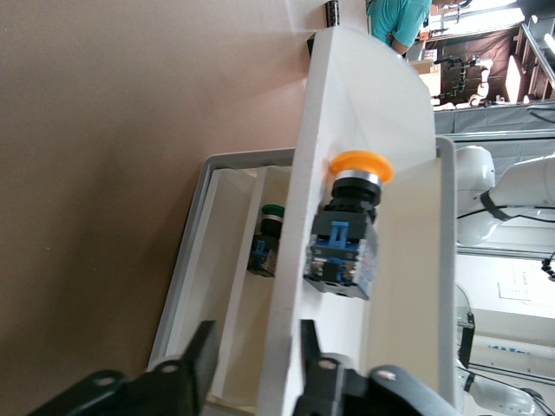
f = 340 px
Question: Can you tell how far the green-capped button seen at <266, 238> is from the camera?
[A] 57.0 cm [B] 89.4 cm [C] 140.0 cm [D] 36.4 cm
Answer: D

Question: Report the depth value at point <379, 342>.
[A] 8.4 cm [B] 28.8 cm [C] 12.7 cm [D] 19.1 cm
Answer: B

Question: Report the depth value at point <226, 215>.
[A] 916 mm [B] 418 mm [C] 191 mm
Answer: B

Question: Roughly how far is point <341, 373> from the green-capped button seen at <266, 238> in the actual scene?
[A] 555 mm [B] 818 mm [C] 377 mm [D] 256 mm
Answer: D

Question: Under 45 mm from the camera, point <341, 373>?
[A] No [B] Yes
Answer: A

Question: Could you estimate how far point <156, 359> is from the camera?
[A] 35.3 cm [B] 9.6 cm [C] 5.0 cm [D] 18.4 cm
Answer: A

